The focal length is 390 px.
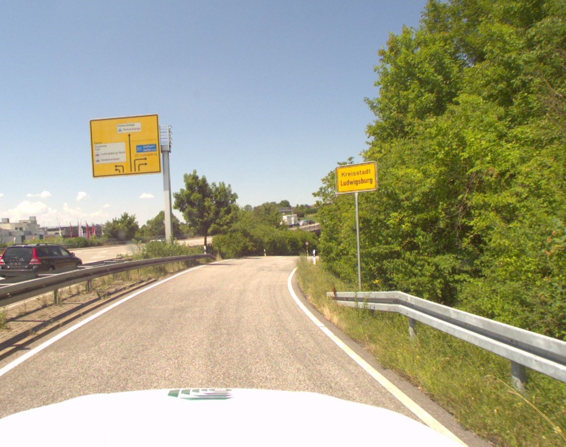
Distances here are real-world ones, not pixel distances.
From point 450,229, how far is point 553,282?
12.7 feet

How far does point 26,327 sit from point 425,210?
8.43 metres

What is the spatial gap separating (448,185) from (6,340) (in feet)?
32.9

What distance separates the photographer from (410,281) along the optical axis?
29.2 ft

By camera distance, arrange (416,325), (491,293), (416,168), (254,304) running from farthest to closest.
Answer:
(416,168)
(254,304)
(491,293)
(416,325)

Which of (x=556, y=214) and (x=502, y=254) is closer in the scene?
(x=556, y=214)

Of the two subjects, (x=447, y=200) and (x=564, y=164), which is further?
(x=447, y=200)

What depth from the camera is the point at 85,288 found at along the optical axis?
10.5 meters

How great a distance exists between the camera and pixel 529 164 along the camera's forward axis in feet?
24.3

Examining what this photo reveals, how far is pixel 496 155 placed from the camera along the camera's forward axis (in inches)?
330

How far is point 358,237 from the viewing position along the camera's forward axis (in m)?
10.1

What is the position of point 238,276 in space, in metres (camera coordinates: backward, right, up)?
(-16.92, -2.05, -2.28)

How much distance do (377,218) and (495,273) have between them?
3.55 m

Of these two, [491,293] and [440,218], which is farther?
[440,218]

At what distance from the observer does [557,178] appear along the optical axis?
24.1ft

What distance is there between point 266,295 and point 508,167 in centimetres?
616

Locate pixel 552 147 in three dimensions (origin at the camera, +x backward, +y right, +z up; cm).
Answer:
(-738, 406, 115)

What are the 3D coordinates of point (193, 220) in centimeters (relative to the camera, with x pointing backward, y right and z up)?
(-3236, -769, 26)

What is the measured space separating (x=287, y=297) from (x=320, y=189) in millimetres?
7622

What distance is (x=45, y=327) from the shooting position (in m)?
5.82

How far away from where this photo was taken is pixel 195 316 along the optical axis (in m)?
7.86

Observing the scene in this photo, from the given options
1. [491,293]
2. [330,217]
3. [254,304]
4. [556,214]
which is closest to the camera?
[556,214]

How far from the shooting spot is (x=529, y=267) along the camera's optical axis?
19.5ft
